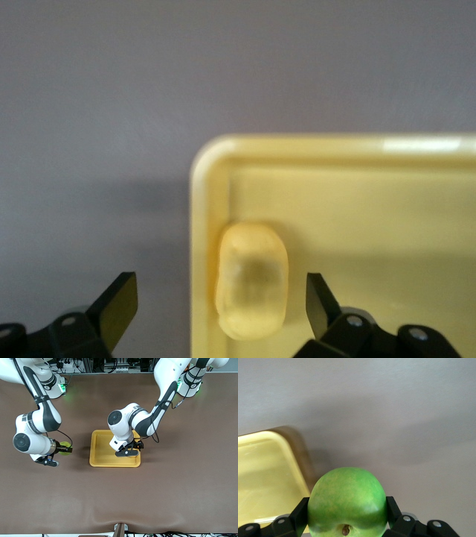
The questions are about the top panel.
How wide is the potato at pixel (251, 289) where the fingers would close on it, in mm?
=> Looks like 59 mm.
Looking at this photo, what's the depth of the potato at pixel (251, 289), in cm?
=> Maybe 23.3 cm.
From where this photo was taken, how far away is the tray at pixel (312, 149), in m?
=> Close to 0.226 m.
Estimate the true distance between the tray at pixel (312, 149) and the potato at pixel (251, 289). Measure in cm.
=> It comes to 12.2 cm.
